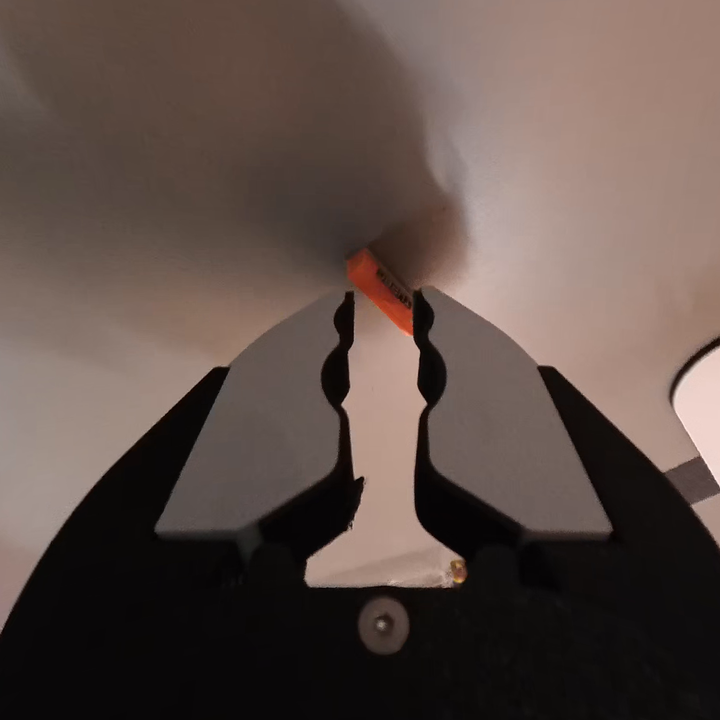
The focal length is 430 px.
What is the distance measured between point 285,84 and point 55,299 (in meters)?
0.11

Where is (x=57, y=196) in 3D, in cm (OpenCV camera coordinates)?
(-8.9, -4.9, 12.9)

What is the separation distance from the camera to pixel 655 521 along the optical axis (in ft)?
0.21

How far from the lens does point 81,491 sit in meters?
0.22

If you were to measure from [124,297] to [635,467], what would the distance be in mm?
156

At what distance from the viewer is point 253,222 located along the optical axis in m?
0.14

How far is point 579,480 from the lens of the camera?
7.0 centimetres

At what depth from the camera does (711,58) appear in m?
0.11

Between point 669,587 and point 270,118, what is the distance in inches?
5.21

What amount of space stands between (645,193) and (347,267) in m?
0.10

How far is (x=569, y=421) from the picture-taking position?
0.08m

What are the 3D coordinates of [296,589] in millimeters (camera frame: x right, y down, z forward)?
(-7, 28, 56)

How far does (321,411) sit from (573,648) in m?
0.05

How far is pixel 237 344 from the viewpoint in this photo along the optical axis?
16.8 centimetres

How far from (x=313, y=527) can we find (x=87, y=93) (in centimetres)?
12.3

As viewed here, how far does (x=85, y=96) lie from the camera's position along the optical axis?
0.11m

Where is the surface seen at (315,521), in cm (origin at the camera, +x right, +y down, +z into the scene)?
(-0.7, 2.6, 7.3)

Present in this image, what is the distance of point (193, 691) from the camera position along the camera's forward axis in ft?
0.16

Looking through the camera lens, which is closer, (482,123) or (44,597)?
(44,597)
